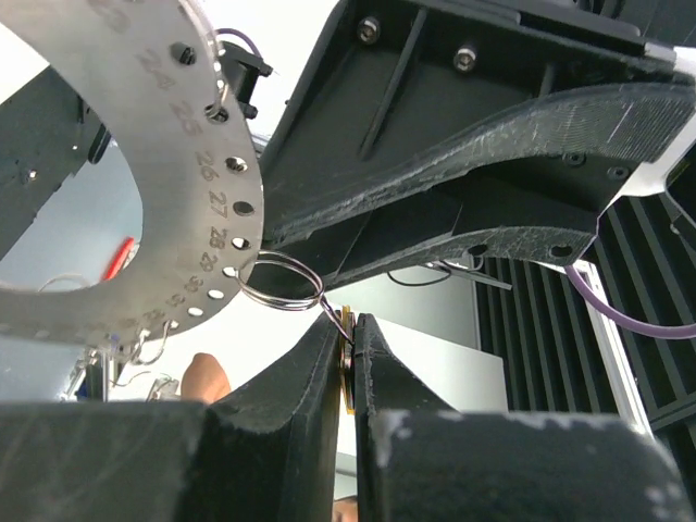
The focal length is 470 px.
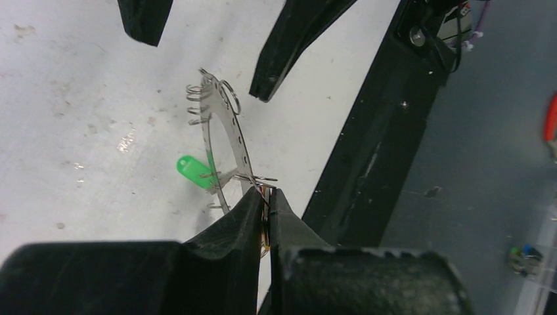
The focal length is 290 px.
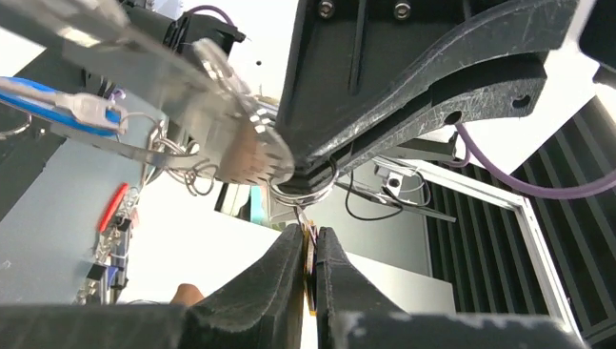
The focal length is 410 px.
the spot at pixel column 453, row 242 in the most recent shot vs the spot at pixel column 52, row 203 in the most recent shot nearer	The spot at pixel column 52, row 203 in the most recent shot.
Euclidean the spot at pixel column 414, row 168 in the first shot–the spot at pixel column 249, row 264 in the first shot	50 mm.
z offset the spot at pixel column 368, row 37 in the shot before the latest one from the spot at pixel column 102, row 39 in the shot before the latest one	120 mm.
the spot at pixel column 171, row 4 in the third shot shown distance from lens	744 mm.
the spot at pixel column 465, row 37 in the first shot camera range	129 mm.
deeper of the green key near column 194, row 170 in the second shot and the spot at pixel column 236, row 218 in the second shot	The green key near column 194, row 170 in the second shot.
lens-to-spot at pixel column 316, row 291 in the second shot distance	30 mm.
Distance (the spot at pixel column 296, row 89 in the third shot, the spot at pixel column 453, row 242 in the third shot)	4107 mm.
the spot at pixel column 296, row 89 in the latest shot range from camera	142 mm.
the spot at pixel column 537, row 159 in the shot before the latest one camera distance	561 mm.
